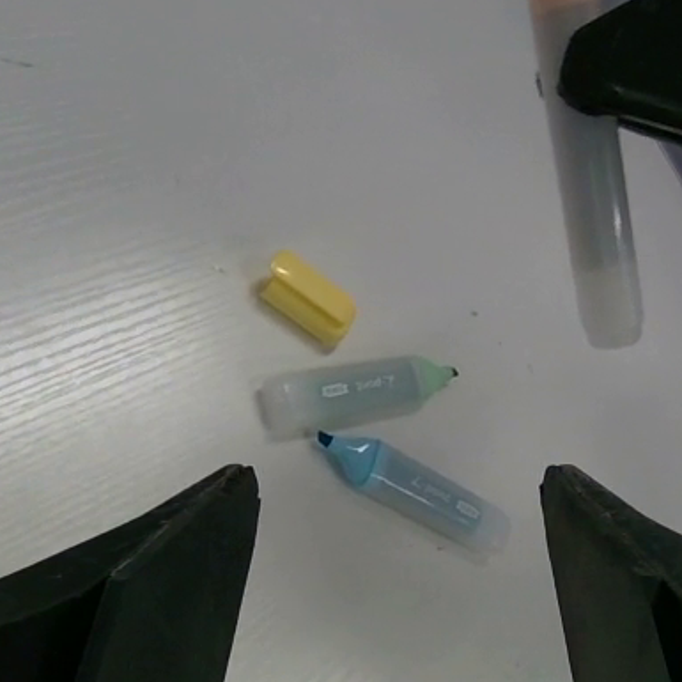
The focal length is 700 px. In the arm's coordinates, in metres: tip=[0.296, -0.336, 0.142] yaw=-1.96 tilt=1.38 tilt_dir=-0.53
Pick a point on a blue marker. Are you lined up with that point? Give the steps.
Blue marker: at (411, 488)
Where the gripper would land if lowered straight down: (197, 577)
Offset right in the image ≈ 0.083 m
Offset up in the image ≈ 0.046 m
Image right, in the arm's axes = (cos(yaw), sin(yaw)) = (cos(-1.96), sin(-1.96)) = (-0.379, -0.925)
Image up, in the arm's axes = (-sin(yaw), cos(yaw)) = (0.925, -0.379)
Move = offset right × image right + offset up × image up = 0.083 × (-0.379, -0.925) + 0.046 × (0.925, -0.379) = (0.011, -0.094) m
Goal = tip + move = (0.296, -0.336) + (0.011, -0.094) = (0.307, -0.430) m
Distance to move = √(0.011² + (-0.094)²) = 0.095 m
Lined up (within 0.02 m)? 0.095 ≥ 0.02, so no
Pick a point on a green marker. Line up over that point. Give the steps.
Green marker: at (349, 394)
Where the gripper would land if lowered straight down: (197, 577)
Offset right in the image ≈ 0.049 m
Offset up in the image ≈ 0.081 m
Image right, in the arm's axes = (cos(yaw), sin(yaw)) = (cos(-1.96), sin(-1.96)) = (-0.379, -0.925)
Image up, in the arm's axes = (-sin(yaw), cos(yaw)) = (0.925, -0.379)
Move = offset right × image right + offset up × image up = 0.049 × (-0.379, -0.925) + 0.081 × (0.925, -0.379) = (0.056, -0.076) m
Goal = tip + move = (0.296, -0.336) + (0.056, -0.076) = (0.352, -0.412) m
Distance to move = √(0.056² + (-0.076)²) = 0.094 m
Lined up before the move (within 0.02 m)? 0.094 ≥ 0.02, so no
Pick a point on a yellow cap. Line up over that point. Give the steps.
Yellow cap: at (307, 298)
Where the gripper would land if lowered straight down: (197, 577)
Offset right in the image ≈ 0.024 m
Offset up in the image ≈ 0.116 m
Image right, in the arm's axes = (cos(yaw), sin(yaw)) = (cos(-1.96), sin(-1.96)) = (-0.379, -0.925)
Image up, in the arm's axes = (-sin(yaw), cos(yaw)) = (0.925, -0.379)
Move = offset right × image right + offset up × image up = 0.024 × (-0.379, -0.925) + 0.116 × (0.925, -0.379) = (0.098, -0.066) m
Goal = tip + move = (0.296, -0.336) + (0.098, -0.066) = (0.394, -0.402) m
Distance to move = √(0.098² + (-0.066)²) = 0.118 m
Lined up before the move (within 0.02 m)? 0.118 ≥ 0.02, so no
